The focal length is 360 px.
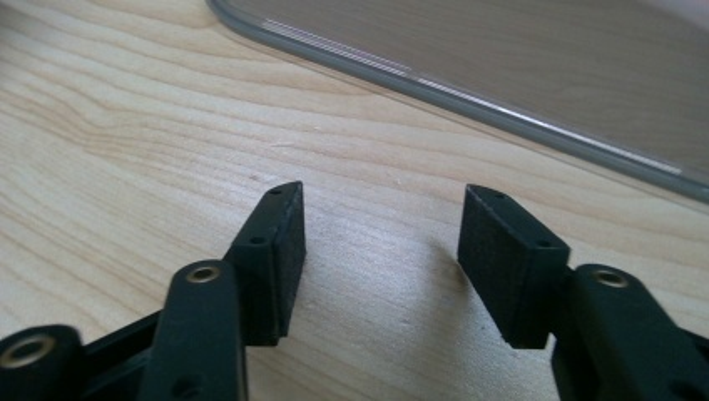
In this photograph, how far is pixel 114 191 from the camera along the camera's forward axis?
114mm

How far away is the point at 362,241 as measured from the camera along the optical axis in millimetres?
111

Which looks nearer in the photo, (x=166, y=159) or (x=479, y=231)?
(x=479, y=231)

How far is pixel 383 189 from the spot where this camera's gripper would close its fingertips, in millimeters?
13

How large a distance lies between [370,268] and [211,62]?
10.6 cm

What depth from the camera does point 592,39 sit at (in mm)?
170

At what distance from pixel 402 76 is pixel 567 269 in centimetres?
10.3

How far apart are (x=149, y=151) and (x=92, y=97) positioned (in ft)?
0.119

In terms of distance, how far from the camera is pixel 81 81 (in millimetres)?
137

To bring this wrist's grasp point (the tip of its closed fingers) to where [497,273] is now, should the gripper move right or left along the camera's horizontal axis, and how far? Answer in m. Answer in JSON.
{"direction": "right", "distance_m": 0.022}

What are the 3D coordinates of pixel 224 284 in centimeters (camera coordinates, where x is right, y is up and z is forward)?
(-2.2, -1.4, 6.1)

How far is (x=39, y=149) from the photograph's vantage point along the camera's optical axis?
120 millimetres

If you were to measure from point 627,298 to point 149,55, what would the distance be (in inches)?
6.79

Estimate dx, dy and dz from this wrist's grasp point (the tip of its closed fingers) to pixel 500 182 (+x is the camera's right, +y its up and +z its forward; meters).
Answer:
(0.042, 0.012, 0.013)

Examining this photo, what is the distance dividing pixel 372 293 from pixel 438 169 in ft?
0.165

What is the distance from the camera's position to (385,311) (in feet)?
0.331

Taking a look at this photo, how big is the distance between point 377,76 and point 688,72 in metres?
0.141

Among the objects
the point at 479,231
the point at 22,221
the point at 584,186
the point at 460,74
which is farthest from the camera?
the point at 460,74

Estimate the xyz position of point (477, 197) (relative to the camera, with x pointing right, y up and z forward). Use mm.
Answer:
(30, 1, 87)

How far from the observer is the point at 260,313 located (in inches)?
2.70

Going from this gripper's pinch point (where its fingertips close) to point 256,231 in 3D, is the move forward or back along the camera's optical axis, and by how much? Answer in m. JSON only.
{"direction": "back", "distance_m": 0.042}

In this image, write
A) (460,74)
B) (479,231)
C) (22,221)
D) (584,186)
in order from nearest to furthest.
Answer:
(479,231)
(22,221)
(584,186)
(460,74)

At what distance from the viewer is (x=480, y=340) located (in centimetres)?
9.9

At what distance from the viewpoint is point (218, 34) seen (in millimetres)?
156

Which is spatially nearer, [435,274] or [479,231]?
[479,231]

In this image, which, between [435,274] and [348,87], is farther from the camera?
[348,87]

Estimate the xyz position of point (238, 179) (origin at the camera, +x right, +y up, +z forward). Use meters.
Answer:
(-0.038, 0.007, 0.119)
